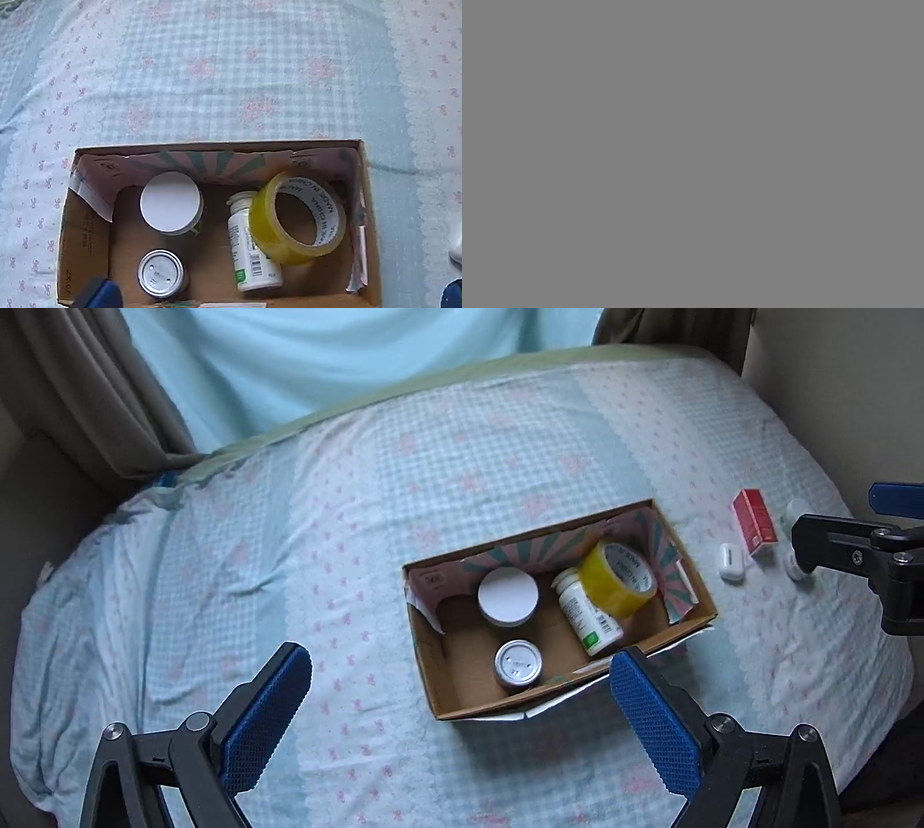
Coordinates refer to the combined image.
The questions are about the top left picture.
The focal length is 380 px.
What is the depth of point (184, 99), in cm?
49.5
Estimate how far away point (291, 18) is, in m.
0.534
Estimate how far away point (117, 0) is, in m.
0.584
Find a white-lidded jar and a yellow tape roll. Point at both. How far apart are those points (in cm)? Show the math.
White-lidded jar: pixel (170, 208), depth ≈ 38.7 cm
Yellow tape roll: pixel (298, 219), depth ≈ 42.4 cm
Offset in the image plane ≈ 13.7 cm
Depth offset = 42.4 − 38.7 = 3.7 cm
Total distance = √(offset in the image plane² + depth offset²) = √(13.7² + 3.7²) = 14.2 cm
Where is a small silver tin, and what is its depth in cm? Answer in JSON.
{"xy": [163, 274], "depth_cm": 37.1}
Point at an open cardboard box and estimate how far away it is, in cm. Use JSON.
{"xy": [87, 241], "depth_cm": 37.8}
